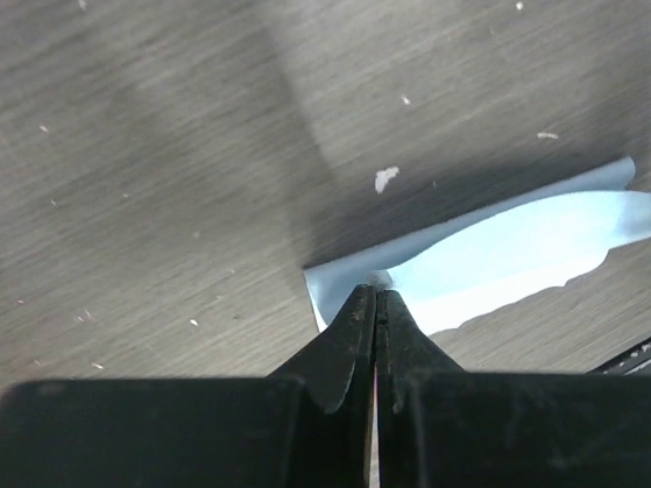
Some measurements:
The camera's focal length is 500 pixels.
From the camera's viewpoint, the farther of the spot at pixel (438,149) and the spot at pixel (178,105) is the spot at pixel (438,149).
The spot at pixel (327,368) has a depth from the camera of 3 in.
The spot at pixel (621,113) sits 7 in from the camera.
In this image, the depth of the spot at pixel (461,186) is roughly 7 in.
Taking depth into account, the spot at pixel (621,113) and the spot at pixel (461,186) are 3 in apart.
The spot at pixel (65,234) has a depth from the camera of 6 in.
The camera sees the spot at pixel (240,122) at a depth of 6 in.
